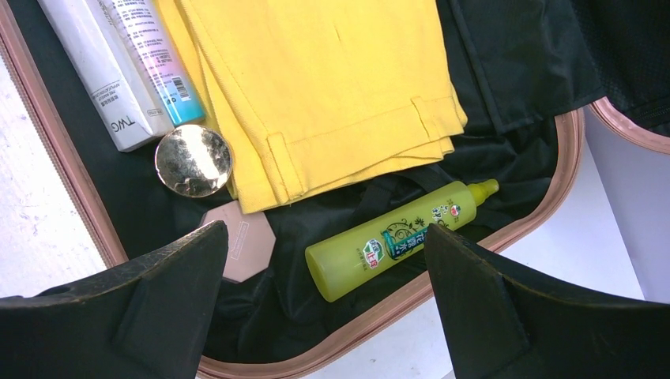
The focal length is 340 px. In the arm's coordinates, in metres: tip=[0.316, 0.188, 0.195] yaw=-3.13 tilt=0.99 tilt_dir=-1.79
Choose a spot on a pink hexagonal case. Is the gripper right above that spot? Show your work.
Pink hexagonal case: at (248, 245)
Where the gripper would land: (268, 223)
Offset right in the picture ≈ -0.018 m
Offset up in the picture ≈ -0.019 m
Picture right, in the arm's axes = (cos(yaw), sin(yaw)) = (cos(-3.13), sin(-3.13)) = (-1.000, -0.012)
Picture up, in the arm's axes = (-sin(yaw), cos(yaw)) = (0.012, -1.000)
Move = offset right · picture right + offset up · picture up = -0.018 · (-1.000, -0.012) + (-0.019) · (0.012, -1.000) = (0.018, 0.019) m
Target = tip + move = (0.316, 0.188) + (0.018, 0.019) = (0.334, 0.207) m
Distance to move = √(0.018² + 0.019²) = 0.026 m
Lined up (within 0.02 m)? 0.026 ≥ 0.02, so no
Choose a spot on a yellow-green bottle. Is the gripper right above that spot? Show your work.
Yellow-green bottle: at (396, 241)
Where the gripper would land: (268, 223)
Offset right in the picture ≈ 0.101 m
Offset up in the picture ≈ -0.015 m
Picture right, in the arm's axes = (cos(yaw), sin(yaw)) = (cos(-3.13), sin(-3.13)) = (-1.000, -0.012)
Picture up, in the arm's axes = (-sin(yaw), cos(yaw)) = (0.012, -1.000)
Move = offset right · picture right + offset up · picture up = 0.101 · (-1.000, -0.012) + (-0.015) · (0.012, -1.000) = (-0.101, 0.014) m
Target = tip + move = (0.316, 0.188) + (-0.101, 0.014) = (0.215, 0.202) m
Distance to move = √((-0.101)² + 0.014²) = 0.102 m
Lined up (within 0.02 m)? 0.102 ≥ 0.02, so no
